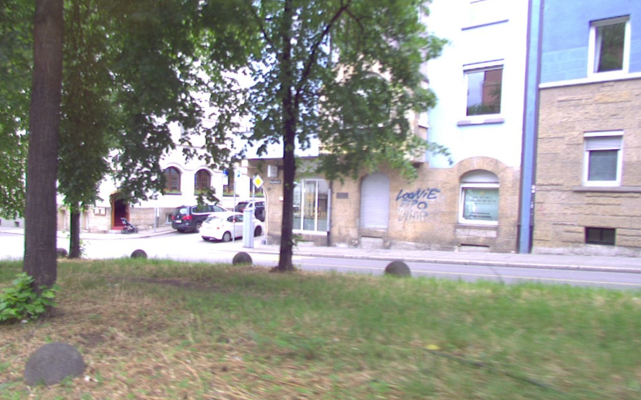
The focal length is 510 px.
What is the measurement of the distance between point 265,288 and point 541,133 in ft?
41.2

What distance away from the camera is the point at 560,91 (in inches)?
662

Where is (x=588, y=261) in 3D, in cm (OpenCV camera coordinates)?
(741, 169, 1516)

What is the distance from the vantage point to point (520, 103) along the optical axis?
57.3ft

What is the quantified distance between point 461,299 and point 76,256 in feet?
56.1

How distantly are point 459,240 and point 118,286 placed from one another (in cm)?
1332

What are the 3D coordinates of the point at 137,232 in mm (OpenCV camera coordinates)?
(-11682, 2013, 31289)

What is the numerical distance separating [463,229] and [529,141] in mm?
3471

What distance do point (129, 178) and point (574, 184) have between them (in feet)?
45.5

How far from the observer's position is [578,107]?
650 inches

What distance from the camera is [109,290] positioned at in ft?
23.6

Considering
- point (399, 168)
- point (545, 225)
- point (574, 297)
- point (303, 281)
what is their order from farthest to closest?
point (545, 225)
point (399, 168)
point (303, 281)
point (574, 297)

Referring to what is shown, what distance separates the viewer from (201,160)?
9.60 m

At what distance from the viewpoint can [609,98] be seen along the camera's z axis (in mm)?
16047

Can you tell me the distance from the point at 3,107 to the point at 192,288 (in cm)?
622

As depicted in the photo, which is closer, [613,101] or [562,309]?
[562,309]

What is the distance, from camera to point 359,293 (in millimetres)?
6873

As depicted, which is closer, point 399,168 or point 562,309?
point 562,309

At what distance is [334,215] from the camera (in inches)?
841

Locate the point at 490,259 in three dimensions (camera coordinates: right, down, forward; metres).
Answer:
(5.14, 1.78, 16.19)

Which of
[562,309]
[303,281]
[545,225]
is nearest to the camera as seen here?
[562,309]

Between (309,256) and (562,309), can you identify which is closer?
(562,309)

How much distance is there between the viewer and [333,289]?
24.0 ft
